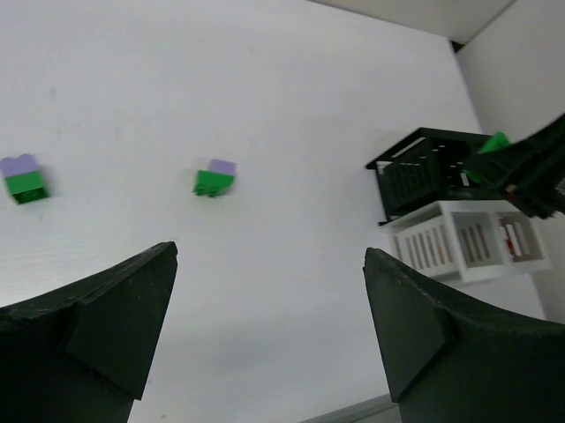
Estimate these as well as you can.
Which side of the green lego at (x=210, y=184) do I put my fingers on to slide it closer to the gripper, right or left, in the camera view?
Answer: Left
Laying a cloth over one half of the frame, left or right, which half leaves the black bin at (x=418, y=172) uncovered?
Answer: Left
To centre the black bin at (x=418, y=172) in the frame, would a right or left pan of the camera help?
Answer: Right
